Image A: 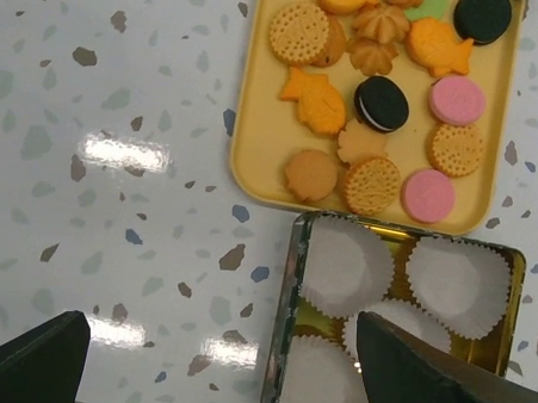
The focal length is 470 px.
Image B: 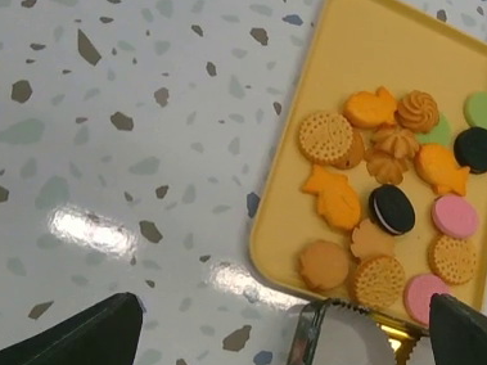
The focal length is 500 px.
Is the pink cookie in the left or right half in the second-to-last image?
right
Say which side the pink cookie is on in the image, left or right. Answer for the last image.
right
